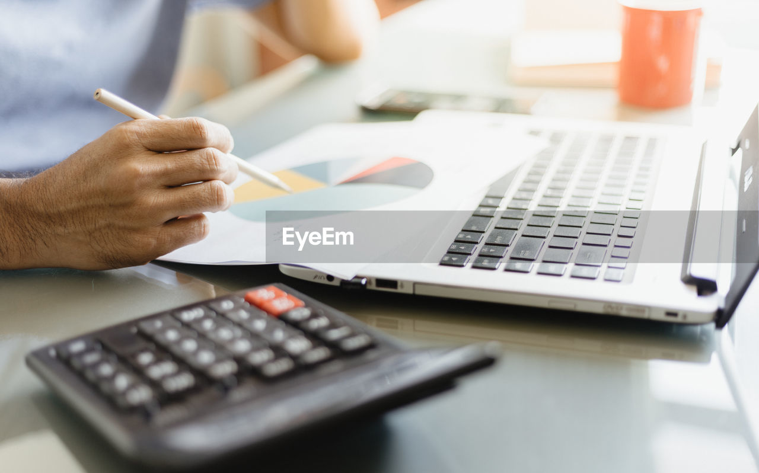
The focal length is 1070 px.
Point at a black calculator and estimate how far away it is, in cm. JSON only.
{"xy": [239, 374], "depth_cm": 44.6}
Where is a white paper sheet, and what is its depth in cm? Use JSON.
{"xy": [367, 146], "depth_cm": 71.6}
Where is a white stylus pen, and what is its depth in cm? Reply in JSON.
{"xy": [146, 115], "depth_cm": 60.0}
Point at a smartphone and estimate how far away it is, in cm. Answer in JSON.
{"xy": [442, 102], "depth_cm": 82.7}
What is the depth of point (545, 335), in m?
0.514
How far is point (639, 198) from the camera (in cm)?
59.8
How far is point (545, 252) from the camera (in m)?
0.544
